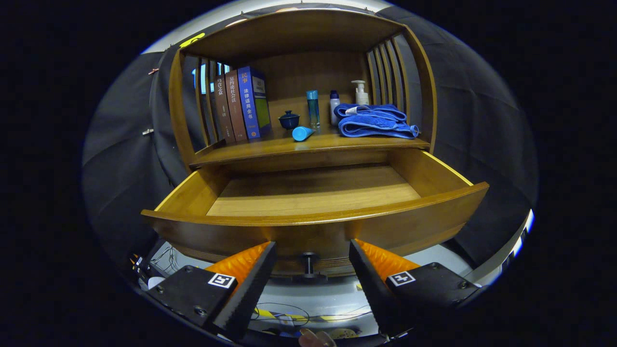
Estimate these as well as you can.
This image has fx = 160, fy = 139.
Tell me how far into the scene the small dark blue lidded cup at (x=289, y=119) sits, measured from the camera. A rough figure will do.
18 inches
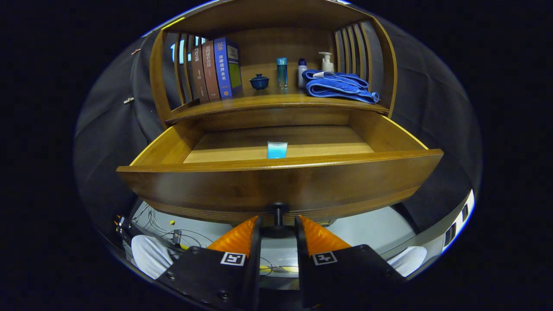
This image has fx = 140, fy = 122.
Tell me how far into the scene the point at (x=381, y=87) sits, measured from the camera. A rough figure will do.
9 inches
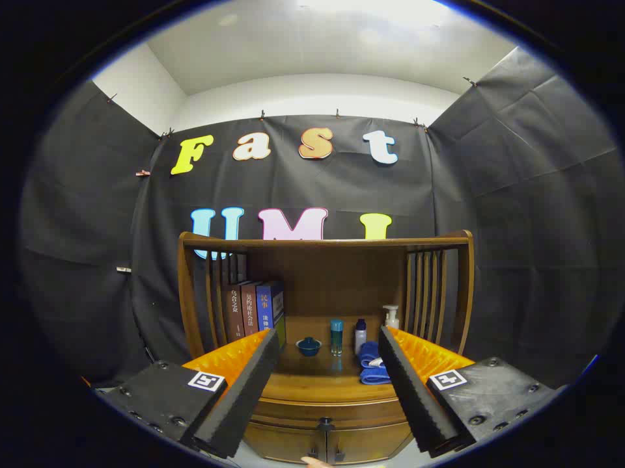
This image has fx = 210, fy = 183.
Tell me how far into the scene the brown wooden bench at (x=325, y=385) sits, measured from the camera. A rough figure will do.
15 inches
